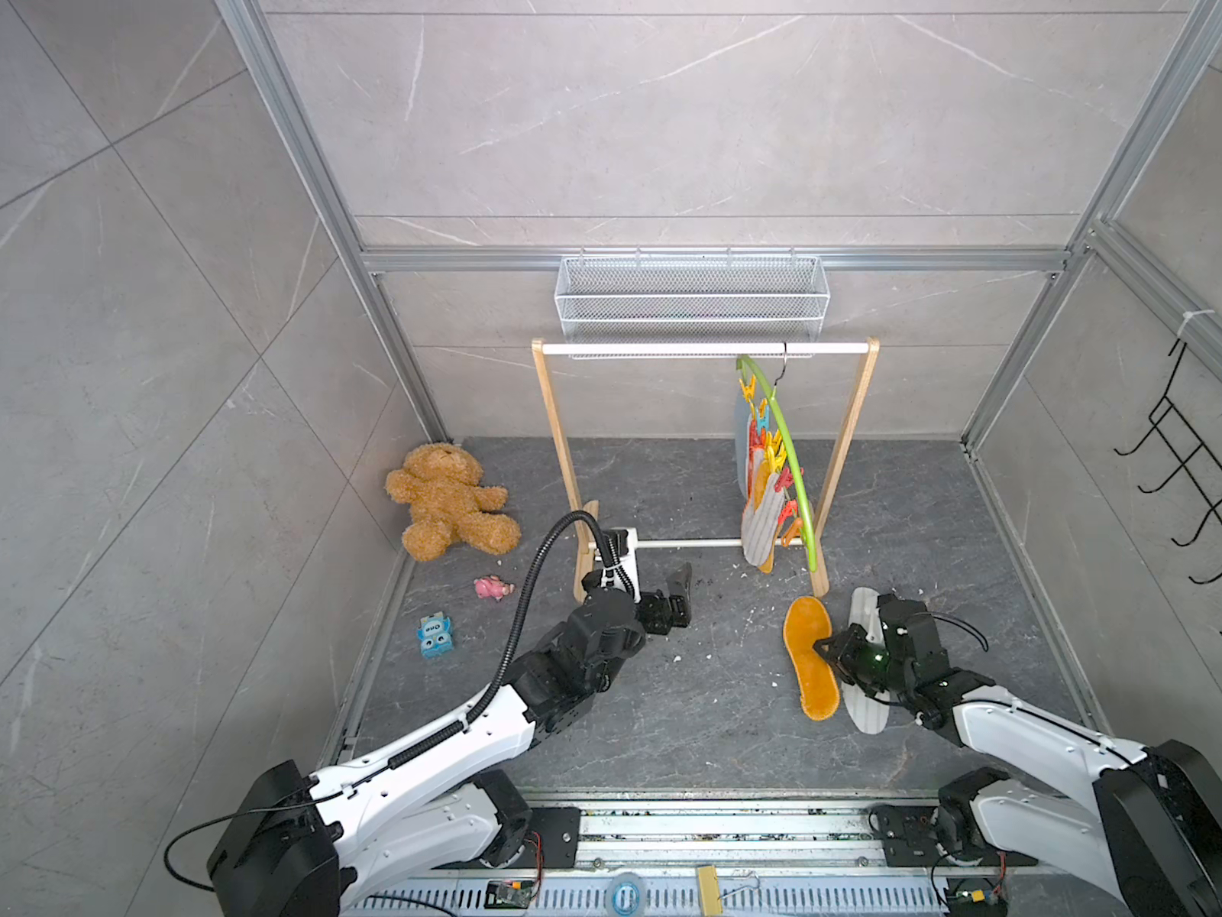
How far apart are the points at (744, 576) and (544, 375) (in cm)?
51.6
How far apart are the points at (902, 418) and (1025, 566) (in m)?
0.387
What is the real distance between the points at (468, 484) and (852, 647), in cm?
77.0
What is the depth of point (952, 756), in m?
0.824
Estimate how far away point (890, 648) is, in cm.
71.8
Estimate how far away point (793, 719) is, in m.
0.855
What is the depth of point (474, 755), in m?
0.497
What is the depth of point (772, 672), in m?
0.902
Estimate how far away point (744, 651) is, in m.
0.926
